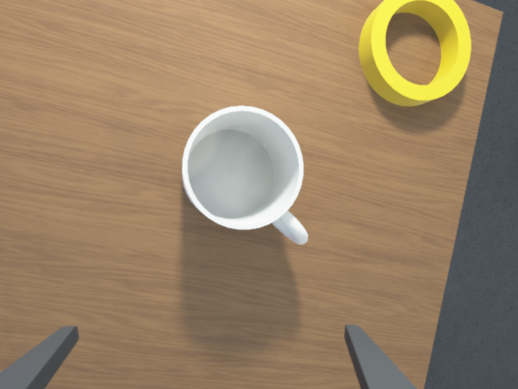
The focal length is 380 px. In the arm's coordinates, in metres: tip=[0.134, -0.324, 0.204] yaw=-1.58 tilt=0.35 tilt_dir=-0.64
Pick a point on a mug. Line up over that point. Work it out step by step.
Mug: pixel (245, 171)
Where the gripper would land: (190, 238)
Offset right in the image ≈ 0.048 m
Offset up in the image ≈ 0.060 m
Image right, in the arm's axes = (cos(yaw), sin(yaw)) = (cos(-1.58), sin(-1.58)) = (-0.009, -1.000)
Image up, in the arm's axes = (-sin(yaw), cos(yaw)) = (1.000, -0.009)
Move = offset right × image right + offset up × image up = 0.048 × (-0.009, -1.000) + 0.060 × (1.000, -0.009) = (0.060, -0.049) m
New position = tip + move = (0.134, -0.324) + (0.060, -0.049) = (0.194, -0.373) m
Distance to move = √(0.060² + (-0.049)²) = 0.077 m
Lined up already (within 0.02 m)? 0.077 ≥ 0.02, so no
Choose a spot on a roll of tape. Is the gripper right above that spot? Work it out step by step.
Roll of tape: pixel (444, 29)
Where the gripper would land: (190, 238)
Offset right in the image ≈ 0.243 m
Offset up in the image ≈ 0.196 m
Image right, in the arm's axes = (cos(yaw), sin(yaw)) = (cos(-1.58), sin(-1.58)) = (-0.009, -1.000)
Image up, in the arm's axes = (-sin(yaw), cos(yaw)) = (1.000, -0.009)
Move = offset right × image right + offset up × image up = 0.243 × (-0.009, -1.000) + 0.196 × (1.000, -0.009) = (0.194, -0.245) m
New position = tip + move = (0.134, -0.324) + (0.194, -0.245) = (0.328, -0.569) m
Distance to move = √(0.194² + (-0.245)²) = 0.313 m
Lined up (within 0.02 m)? 0.313 ≥ 0.02, so no
